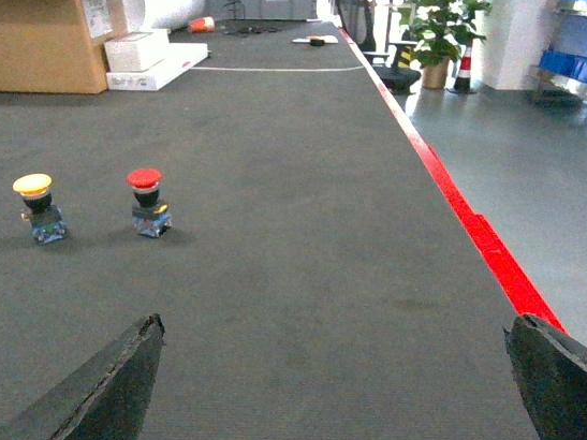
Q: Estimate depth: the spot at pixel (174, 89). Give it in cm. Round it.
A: 120
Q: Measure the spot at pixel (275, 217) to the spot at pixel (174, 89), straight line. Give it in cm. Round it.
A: 77
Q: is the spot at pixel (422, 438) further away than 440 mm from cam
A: no
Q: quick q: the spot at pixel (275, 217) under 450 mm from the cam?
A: no
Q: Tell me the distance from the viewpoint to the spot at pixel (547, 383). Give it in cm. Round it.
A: 9
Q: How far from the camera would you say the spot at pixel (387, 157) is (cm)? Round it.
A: 80
